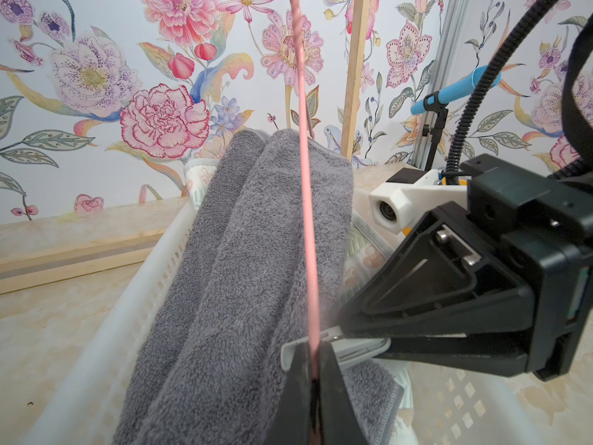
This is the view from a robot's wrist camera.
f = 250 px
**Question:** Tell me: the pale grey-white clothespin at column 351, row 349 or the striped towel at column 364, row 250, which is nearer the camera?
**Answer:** The pale grey-white clothespin

